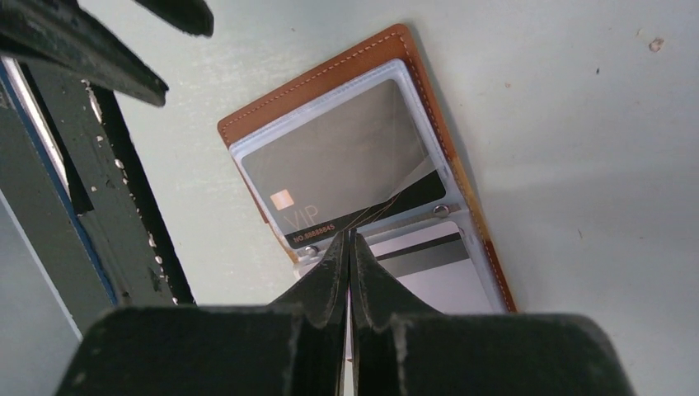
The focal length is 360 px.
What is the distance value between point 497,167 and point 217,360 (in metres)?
0.14

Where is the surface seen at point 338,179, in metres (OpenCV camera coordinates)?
(-0.006, -0.009, 0.162)

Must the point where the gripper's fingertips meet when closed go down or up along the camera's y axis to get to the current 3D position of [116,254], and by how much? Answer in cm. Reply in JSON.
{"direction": "down", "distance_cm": 2.3}

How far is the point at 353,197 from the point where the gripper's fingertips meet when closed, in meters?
0.02

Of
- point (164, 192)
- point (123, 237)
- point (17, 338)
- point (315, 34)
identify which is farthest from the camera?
point (17, 338)

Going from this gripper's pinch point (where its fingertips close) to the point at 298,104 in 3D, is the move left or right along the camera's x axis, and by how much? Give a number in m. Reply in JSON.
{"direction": "left", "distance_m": 0.023}

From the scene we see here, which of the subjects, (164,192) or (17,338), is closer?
(164,192)

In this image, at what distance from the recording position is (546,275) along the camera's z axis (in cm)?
16.1

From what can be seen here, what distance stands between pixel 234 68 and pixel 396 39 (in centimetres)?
7.9

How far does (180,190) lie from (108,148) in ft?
0.17

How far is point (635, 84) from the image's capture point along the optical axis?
0.409 feet

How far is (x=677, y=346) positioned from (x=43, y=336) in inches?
18.04

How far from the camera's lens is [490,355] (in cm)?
3.0

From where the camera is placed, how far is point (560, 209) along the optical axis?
0.15 m

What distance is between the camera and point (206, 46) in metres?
0.17

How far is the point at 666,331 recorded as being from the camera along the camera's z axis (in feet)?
0.51

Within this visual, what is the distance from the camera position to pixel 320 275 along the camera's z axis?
0.10 metres

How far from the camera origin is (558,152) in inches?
5.52

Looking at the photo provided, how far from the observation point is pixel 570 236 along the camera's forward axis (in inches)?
5.94

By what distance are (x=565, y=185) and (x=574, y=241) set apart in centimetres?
2.6

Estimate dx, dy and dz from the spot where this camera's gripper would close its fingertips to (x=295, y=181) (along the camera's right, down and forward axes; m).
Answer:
(-0.025, -0.025, 0.019)

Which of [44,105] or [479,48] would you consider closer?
[479,48]

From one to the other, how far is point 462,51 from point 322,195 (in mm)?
85

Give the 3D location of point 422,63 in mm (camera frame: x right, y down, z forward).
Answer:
(28, -54, 143)

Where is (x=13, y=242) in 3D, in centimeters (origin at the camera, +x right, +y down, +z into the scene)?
(-26.6, 3.5, 27.6)

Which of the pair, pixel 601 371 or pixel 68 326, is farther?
pixel 68 326

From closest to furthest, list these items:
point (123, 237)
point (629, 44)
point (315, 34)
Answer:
point (629, 44) < point (315, 34) < point (123, 237)
